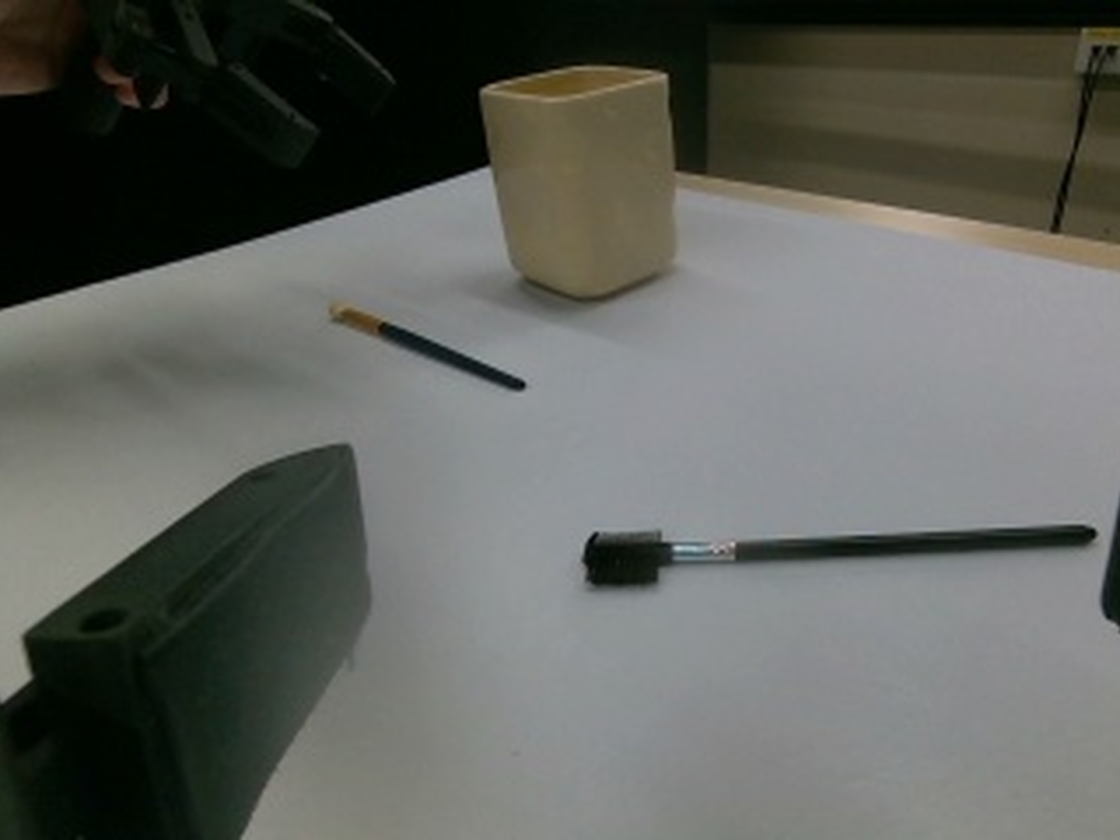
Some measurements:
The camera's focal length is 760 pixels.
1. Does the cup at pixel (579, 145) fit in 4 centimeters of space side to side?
No.
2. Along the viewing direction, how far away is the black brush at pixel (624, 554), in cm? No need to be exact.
It's roughly 25 centimeters from the lens.
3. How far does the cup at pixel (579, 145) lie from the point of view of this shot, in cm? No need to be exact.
Its depth is about 38 centimeters.
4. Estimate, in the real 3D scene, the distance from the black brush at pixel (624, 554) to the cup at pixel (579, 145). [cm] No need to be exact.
About 23 centimeters, straight-line.
